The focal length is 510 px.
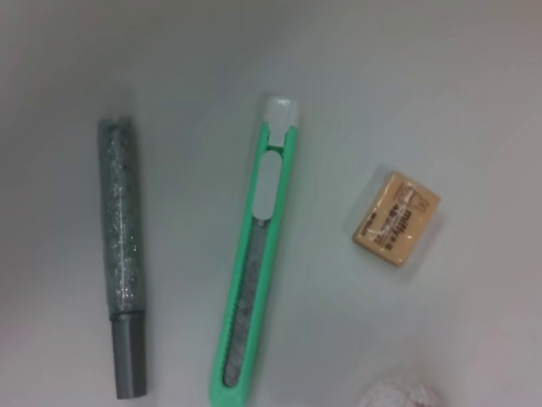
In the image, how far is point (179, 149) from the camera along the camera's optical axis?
0.22 metres

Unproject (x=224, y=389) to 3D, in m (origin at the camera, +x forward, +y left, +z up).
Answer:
(0.203, 0.020, -0.073)

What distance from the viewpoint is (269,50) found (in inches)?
9.06

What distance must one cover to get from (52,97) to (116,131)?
3.9cm

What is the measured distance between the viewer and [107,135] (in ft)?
0.72

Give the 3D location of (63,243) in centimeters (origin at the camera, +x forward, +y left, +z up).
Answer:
(21.9, 9.1, -1.7)

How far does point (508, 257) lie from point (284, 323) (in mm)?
94

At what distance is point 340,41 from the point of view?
229 mm

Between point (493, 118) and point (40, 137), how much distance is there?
7.73 inches

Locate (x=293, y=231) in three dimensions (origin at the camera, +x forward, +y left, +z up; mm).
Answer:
(215, -7, -11)

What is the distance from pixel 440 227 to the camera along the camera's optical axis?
0.21m

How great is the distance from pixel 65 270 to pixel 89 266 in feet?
0.03

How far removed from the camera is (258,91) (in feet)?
0.74

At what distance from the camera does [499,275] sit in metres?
0.21

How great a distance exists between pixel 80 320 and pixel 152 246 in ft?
0.14

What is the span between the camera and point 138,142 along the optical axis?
0.740ft

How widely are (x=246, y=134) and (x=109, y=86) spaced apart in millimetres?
66

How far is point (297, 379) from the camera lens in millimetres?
205
